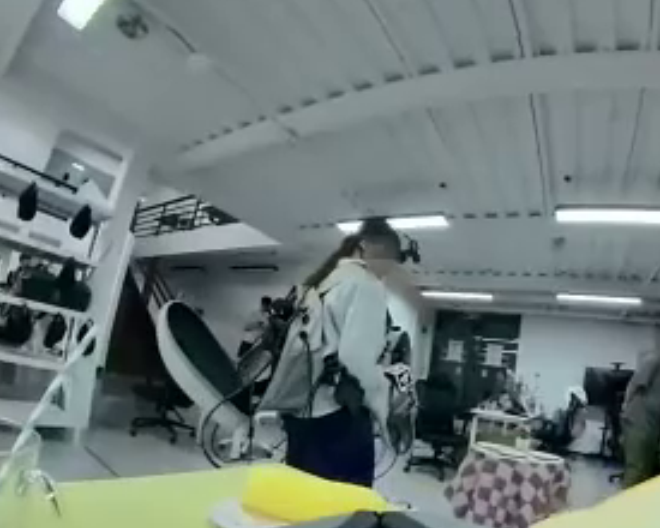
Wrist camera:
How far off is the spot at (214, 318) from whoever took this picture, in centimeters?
The depth is 513 cm.
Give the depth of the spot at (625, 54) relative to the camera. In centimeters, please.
Roughly 156 cm.
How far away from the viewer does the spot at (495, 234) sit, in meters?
It's 4.11 m away.
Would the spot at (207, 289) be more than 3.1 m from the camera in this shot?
Yes
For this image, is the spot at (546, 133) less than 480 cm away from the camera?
Yes
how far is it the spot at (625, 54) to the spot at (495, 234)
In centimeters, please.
About 272 cm apart.
